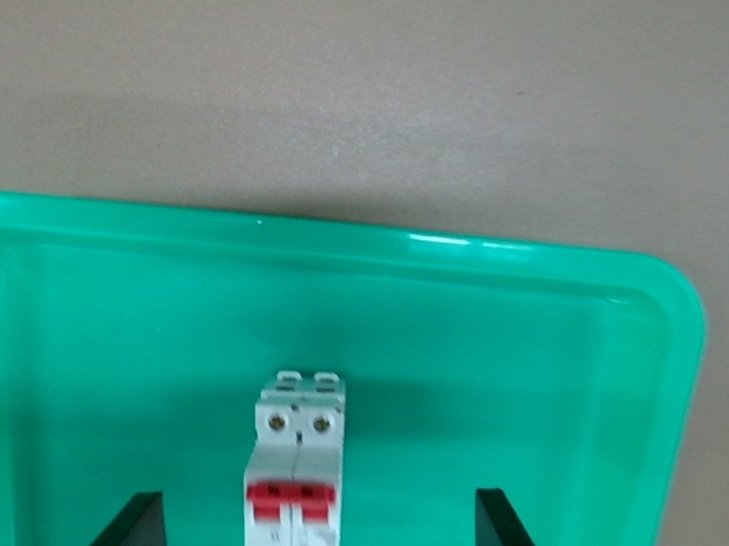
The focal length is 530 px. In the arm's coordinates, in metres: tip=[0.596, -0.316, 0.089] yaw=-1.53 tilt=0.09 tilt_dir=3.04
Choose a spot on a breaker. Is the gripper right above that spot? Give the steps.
Breaker: pixel (294, 465)
Spot straight below the gripper: (327, 431)
Error right in the picture ≈ -0.012 m
Error up in the picture ≈ -0.007 m
Picture right, in the arm's axes = (cos(yaw), sin(yaw)) = (cos(-1.53), sin(-1.53)) = (0.041, -0.999)
Picture up, in the arm's axes = (-sin(yaw), cos(yaw)) = (0.999, 0.041)
Move = error right × picture right + error up × picture up = -0.012 × (0.041, -0.999) + (-0.007) × (0.999, 0.041) = (-0.007, 0.012) m
Goal = tip + move = (0.596, -0.316) + (-0.007, 0.012) = (0.589, -0.304) m
Length of the move = √((-0.007)² + 0.012²) = 0.014 m
Lined up (within 0.02 m)? 0.014 < 0.02, so yes
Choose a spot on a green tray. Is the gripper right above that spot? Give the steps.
Green tray: pixel (99, 342)
Spot straight below the gripper: (327, 431)
Error right in the picture ≈ -0.110 m
Error up in the picture ≈ 0.026 m
Picture right, in the arm's axes = (cos(yaw), sin(yaw)) = (cos(-1.53), sin(-1.53)) = (0.041, -0.999)
Picture up, in the arm's axes = (-sin(yaw), cos(yaw)) = (0.999, 0.041)
Move = error right × picture right + error up × picture up = -0.110 × (0.041, -0.999) + 0.026 × (0.999, 0.041) = (0.021, 0.111) m
Goal = tip + move = (0.596, -0.316) + (0.021, 0.111) = (0.617, -0.205) m
Length of the move = √(0.021² + 0.111²) = 0.113 m
Lined up (within 0.02 m)? 0.113 ≥ 0.02, so no
